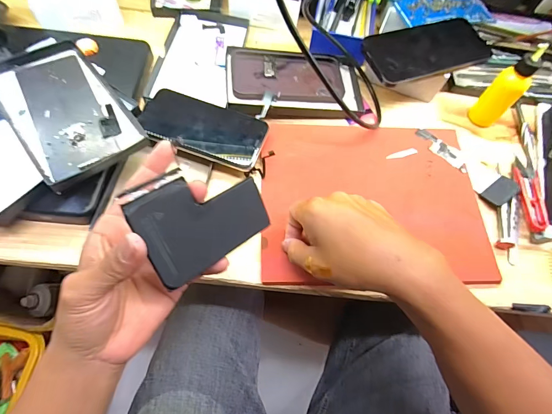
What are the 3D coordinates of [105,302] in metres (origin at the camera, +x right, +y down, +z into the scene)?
(-0.112, 0.062, 0.209)

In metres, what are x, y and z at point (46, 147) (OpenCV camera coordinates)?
(-0.224, -0.058, 0.311)

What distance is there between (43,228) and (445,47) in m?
0.505

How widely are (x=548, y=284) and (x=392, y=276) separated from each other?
0.233 meters

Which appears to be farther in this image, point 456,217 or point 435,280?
point 456,217

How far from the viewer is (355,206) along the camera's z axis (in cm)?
26.6

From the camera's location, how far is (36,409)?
217mm

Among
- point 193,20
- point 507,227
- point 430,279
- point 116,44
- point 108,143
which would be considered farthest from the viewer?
point 193,20

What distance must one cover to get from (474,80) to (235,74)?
343 mm

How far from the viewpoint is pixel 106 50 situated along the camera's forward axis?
15.82 inches

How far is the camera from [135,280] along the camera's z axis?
244mm

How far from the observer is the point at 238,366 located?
39.3 centimetres

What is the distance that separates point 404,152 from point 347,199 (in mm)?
161

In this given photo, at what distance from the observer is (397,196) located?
37.4cm

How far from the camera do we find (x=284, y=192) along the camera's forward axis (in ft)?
1.167

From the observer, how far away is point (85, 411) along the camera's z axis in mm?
228

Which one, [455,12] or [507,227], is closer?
[507,227]

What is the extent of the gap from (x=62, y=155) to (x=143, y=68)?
0.164 m

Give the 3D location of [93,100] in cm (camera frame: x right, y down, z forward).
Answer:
(-19.6, -11.4, 34.2)

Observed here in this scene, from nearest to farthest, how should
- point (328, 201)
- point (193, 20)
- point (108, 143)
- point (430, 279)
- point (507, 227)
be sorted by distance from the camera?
point (430, 279)
point (328, 201)
point (108, 143)
point (507, 227)
point (193, 20)

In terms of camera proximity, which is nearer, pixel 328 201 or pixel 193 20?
pixel 328 201

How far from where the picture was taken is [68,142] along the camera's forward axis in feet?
1.033

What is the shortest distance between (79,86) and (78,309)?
10.24 inches
